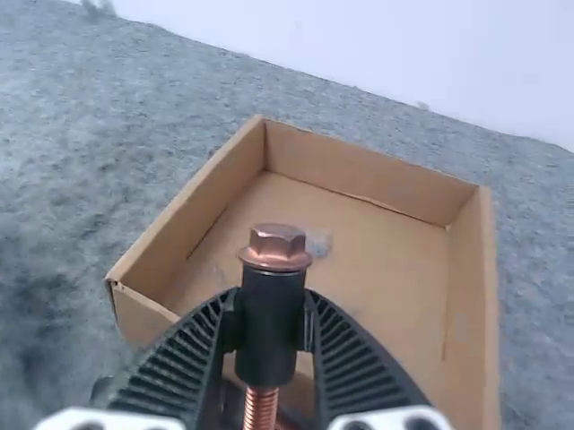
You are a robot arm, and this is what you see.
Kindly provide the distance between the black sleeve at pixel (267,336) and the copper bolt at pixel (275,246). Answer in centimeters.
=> 2.5
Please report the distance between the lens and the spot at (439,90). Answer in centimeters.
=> 46.4
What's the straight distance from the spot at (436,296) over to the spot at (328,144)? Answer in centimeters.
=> 13.7
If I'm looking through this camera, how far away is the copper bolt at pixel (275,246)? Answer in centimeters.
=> 11.2
